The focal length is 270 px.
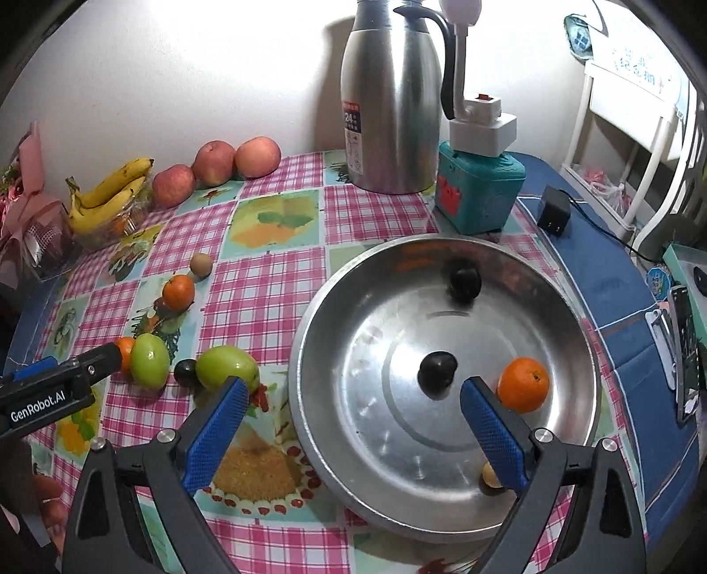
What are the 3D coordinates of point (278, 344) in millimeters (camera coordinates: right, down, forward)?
(-60, 33, 212)

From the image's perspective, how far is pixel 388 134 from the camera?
0.860 feet

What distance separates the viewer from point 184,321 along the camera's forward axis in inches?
9.08

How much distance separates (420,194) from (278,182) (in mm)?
202

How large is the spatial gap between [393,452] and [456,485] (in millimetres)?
51

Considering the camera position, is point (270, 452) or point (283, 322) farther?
point (283, 322)

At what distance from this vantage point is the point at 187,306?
0.770ft

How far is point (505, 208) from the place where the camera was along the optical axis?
245 millimetres

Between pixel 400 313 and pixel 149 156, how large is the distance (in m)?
0.526

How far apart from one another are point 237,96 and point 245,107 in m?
0.025

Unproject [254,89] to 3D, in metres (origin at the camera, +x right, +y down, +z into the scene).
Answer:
(-0.156, -0.341, 0.311)

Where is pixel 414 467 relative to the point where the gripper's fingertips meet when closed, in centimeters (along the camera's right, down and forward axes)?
(4.0, 7.2, 2.3)

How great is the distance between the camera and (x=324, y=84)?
1.059ft

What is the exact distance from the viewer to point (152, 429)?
0.168 metres

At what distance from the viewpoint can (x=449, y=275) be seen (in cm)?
23.2

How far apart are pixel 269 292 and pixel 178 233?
0.196 metres

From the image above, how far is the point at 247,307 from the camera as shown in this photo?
234 mm

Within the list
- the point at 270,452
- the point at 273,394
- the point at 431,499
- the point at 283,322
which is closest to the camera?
the point at 431,499

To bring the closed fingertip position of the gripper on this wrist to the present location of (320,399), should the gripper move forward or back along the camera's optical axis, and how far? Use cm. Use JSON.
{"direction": "forward", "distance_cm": 3.9}

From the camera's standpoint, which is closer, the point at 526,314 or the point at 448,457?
the point at 448,457

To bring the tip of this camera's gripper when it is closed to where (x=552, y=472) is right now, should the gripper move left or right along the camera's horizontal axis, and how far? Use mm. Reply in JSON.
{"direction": "right", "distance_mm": 53}

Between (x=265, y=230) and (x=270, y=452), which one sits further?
(x=265, y=230)

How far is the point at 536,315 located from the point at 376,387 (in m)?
0.153

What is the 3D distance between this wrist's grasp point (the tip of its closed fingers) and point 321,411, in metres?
0.050

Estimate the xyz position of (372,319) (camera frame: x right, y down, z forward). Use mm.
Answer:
(16, 12, 218)

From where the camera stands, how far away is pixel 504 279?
215 millimetres

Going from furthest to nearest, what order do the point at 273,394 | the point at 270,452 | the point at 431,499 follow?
the point at 273,394 → the point at 270,452 → the point at 431,499
